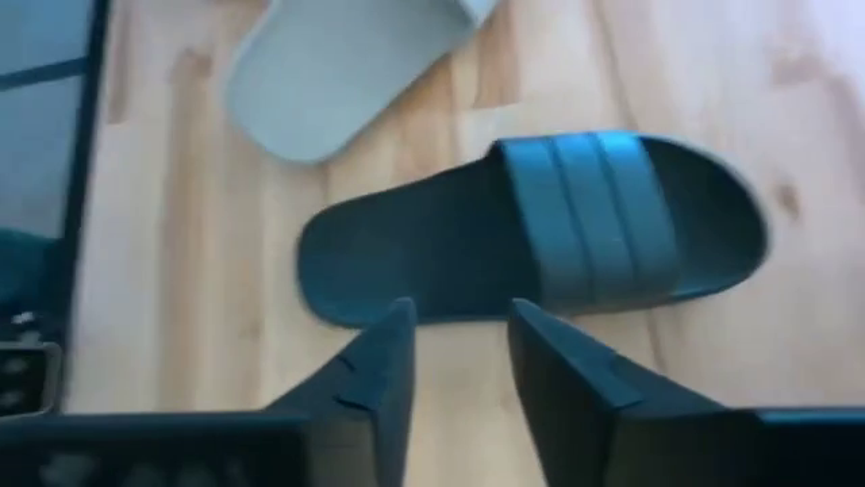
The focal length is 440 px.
> How big is the sideways gap from the hand to the strap at x=587, y=188, and which way?
0.061 meters right
> Which is closer, the mid-table black slide at x=592, y=222 or the light grey slide at x=361, y=34, to the gripper fingertips?
The mid-table black slide
> What distance separates the strap at x=587, y=188 from the camera?
0.202 meters
